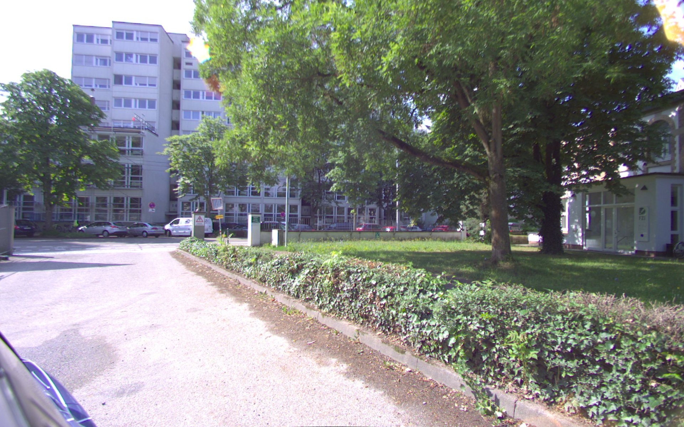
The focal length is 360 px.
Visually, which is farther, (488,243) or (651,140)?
(488,243)

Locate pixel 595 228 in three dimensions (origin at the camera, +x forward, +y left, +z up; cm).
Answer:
(2021, -1474, -92)

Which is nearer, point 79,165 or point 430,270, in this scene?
point 430,270

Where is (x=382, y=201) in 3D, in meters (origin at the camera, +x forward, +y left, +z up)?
(54.84, -7.09, 1.68)

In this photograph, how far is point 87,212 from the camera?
1540 inches

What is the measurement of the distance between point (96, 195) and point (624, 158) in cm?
4629

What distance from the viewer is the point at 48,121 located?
91.9ft

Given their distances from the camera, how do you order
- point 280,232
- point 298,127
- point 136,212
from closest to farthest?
point 298,127
point 280,232
point 136,212

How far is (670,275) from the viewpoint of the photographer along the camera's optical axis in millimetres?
7993

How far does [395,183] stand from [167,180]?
3038cm

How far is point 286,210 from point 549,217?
34522 millimetres

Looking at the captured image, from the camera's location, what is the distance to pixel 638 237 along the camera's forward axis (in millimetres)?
19606

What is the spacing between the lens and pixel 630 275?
27.0 ft

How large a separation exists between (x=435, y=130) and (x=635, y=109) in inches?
294

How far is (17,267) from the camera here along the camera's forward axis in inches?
426

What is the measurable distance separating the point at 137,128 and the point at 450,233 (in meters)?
35.3

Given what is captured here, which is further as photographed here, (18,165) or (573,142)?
(18,165)

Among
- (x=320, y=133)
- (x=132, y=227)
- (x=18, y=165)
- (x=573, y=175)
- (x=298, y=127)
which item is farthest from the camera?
(x=132, y=227)

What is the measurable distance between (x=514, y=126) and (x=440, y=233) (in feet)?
61.1

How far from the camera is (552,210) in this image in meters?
13.1

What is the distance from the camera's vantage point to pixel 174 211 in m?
48.9

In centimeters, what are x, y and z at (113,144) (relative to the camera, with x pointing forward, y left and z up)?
(3279, 2058, 606)

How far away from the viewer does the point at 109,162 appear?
3159cm
